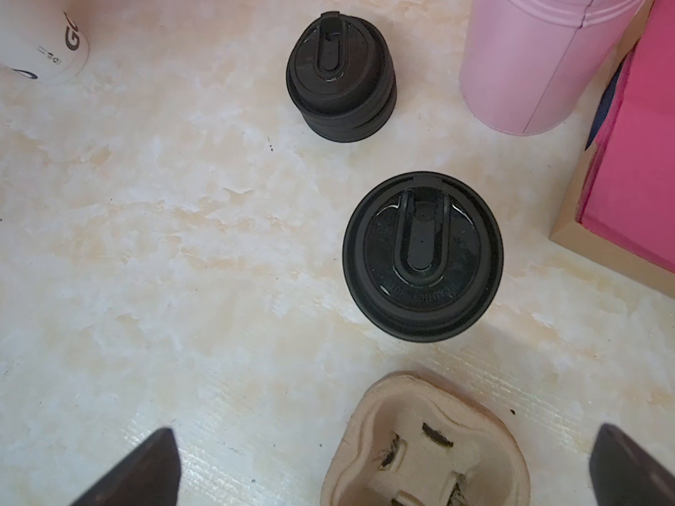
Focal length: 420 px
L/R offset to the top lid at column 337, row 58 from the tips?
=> 36 mm to the left
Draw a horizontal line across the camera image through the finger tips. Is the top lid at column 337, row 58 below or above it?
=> Above
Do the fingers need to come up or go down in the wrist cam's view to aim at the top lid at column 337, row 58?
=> Up
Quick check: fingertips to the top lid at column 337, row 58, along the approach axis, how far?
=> 286 mm
